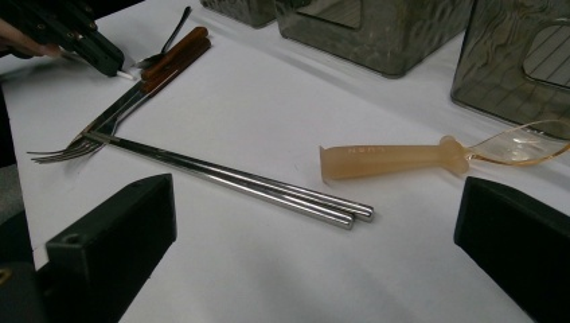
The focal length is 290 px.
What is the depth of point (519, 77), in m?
0.158
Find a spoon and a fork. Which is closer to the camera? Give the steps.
Spoon: pixel (527, 144), depth ≈ 16.4 cm
Fork: pixel (192, 46), depth ≈ 31.1 cm
Comparison: 16.4 < 31.1
Closer: spoon
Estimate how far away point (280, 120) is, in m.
0.219
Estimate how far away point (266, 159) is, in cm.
19.5
